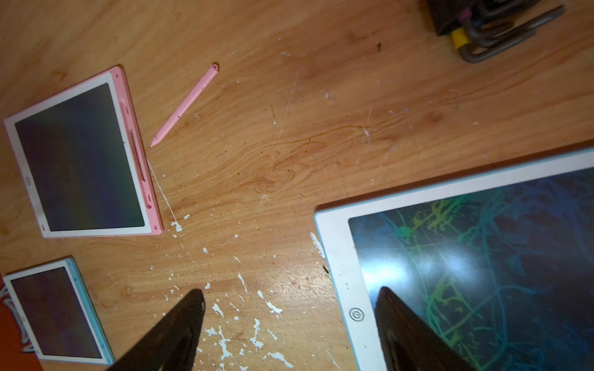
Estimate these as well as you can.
[INFO] the pink-framed writing tablet depth estimate: 285 millimetres
[INFO] fingertips to the pink stylus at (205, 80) along approach axis: 163 millimetres
[INFO] EE-frame vertical error the pink-framed writing tablet: Up: 11 millimetres
[INFO] finger alignment to the pink stylus: Left: 88 millimetres, then up: 80 millimetres
[INFO] the pink-framed writing tablet L-R distance from jaws: Left: 300 millimetres
